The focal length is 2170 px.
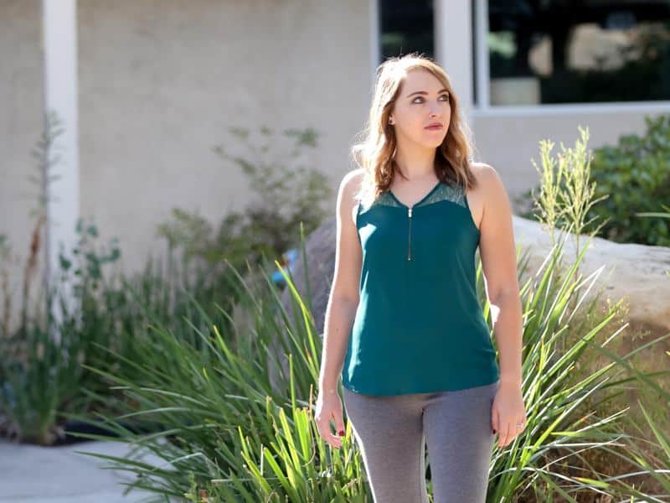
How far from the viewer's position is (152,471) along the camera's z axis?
24.6ft

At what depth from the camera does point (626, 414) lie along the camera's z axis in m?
7.16

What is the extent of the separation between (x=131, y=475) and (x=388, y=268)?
5.63m

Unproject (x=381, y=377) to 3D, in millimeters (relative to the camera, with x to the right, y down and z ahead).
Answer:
(110, 297, 5110)

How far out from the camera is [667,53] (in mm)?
16890

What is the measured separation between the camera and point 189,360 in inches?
304

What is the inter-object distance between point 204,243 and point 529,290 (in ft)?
27.8

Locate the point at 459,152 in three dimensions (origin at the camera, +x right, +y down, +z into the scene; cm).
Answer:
(31, -24, 534)

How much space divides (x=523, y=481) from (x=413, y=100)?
1.89 meters

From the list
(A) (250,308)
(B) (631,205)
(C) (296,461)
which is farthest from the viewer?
(B) (631,205)

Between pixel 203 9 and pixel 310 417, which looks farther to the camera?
pixel 203 9

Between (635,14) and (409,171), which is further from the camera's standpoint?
(635,14)

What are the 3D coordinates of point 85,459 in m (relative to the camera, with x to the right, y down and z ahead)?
(-1.37, 1.14, 11.94)

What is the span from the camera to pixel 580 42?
1691 centimetres

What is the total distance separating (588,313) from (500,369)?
2056 millimetres

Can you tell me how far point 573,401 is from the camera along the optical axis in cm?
693

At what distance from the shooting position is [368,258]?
5276 millimetres

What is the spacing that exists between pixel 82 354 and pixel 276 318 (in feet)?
14.7

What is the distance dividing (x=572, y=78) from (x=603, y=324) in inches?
418

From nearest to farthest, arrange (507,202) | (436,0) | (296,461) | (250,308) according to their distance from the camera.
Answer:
(507,202) → (296,461) → (250,308) → (436,0)

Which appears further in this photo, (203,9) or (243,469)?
(203,9)

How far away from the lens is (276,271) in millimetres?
14610

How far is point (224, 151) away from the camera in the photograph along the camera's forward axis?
16.5 metres
